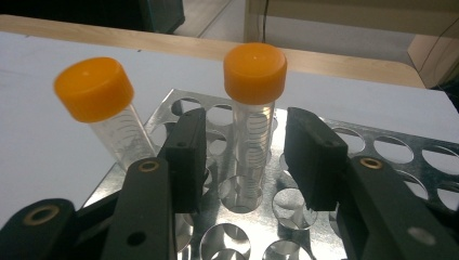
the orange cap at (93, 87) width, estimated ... 20 millimeters
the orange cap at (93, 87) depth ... 68 millimeters
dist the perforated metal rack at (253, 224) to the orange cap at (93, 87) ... 71 millimeters
